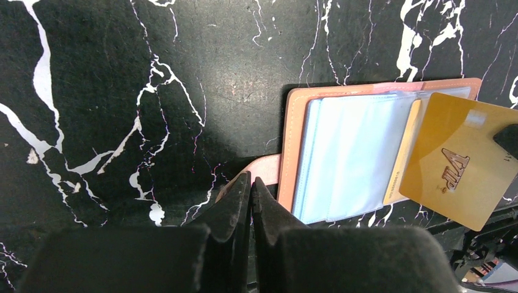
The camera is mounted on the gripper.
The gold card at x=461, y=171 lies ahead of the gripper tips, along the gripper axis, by 1.4 cm.
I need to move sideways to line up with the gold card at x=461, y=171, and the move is 13.4 cm right.
